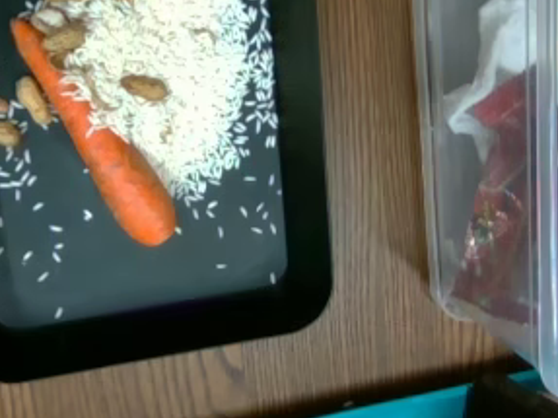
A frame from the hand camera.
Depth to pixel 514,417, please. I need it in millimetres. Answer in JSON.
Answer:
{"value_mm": 91}
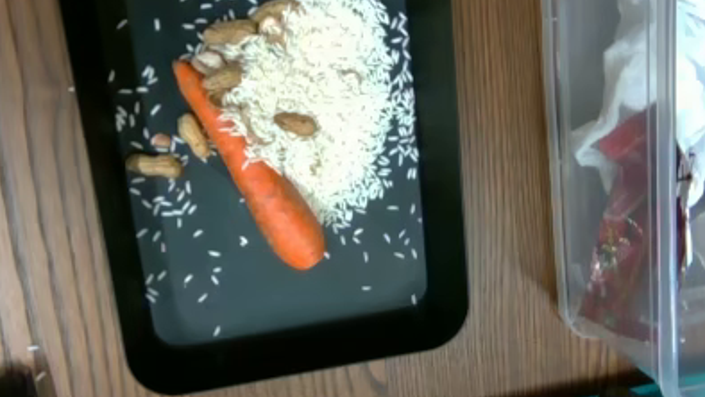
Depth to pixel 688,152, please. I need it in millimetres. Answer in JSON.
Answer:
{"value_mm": 342}
